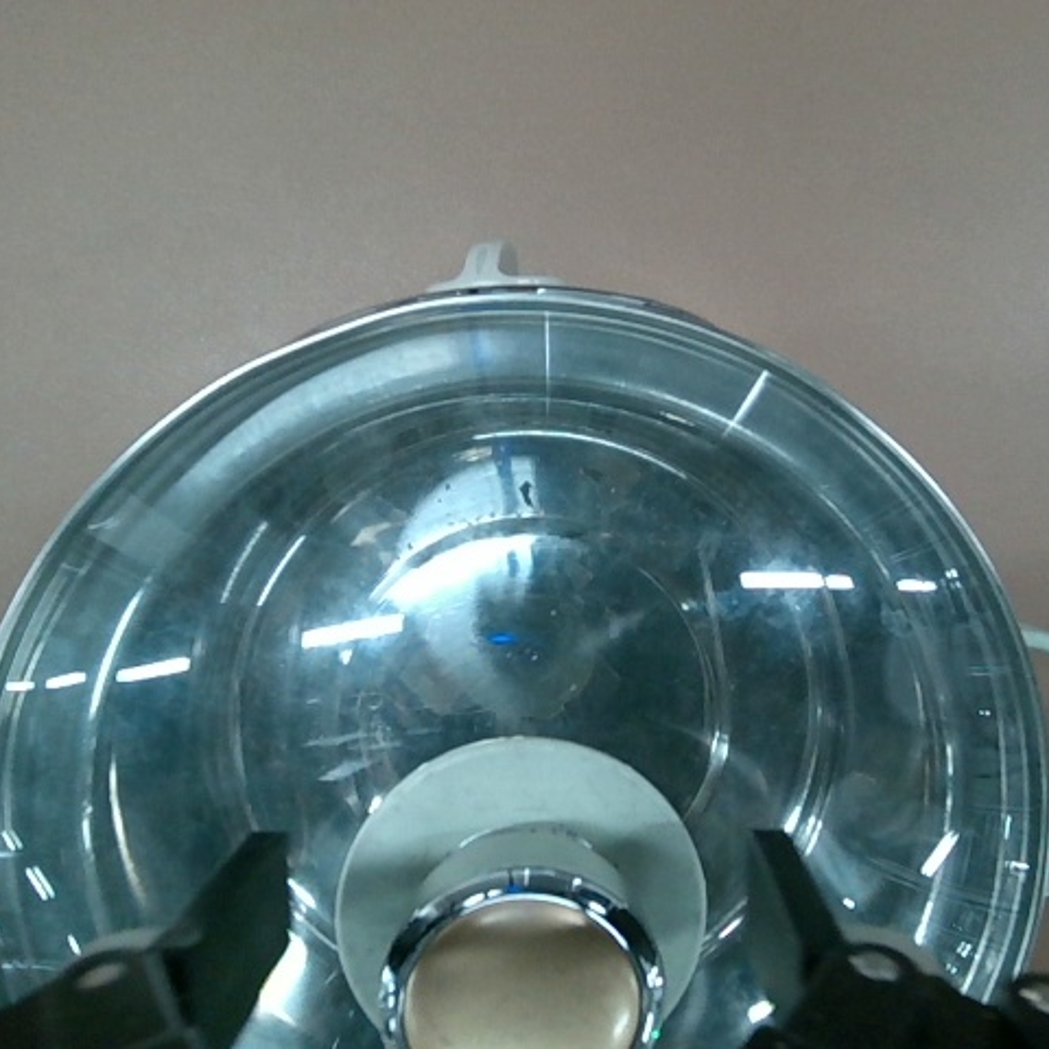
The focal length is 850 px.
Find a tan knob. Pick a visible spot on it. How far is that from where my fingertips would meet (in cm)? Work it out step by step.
Where the fingertips would meet: at (519, 854), depth ≈ 16.4 cm
Tan knob: at (523, 995), depth ≈ 13.9 cm
Ahead = object depth - fingertip depth = 13.9 - 16.4 = -2.5 cm
Right of the fingertips ≈ 0.2 cm
Down from the fingertips ≈ 1.4 cm
Straight-line distance = √(ahead² + right² + down²) = √((-2.5)² + 0.2² + 1.4²) = 2.9 cm
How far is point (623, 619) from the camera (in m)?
0.192
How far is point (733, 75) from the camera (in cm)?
31.0
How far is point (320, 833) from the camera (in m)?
0.190
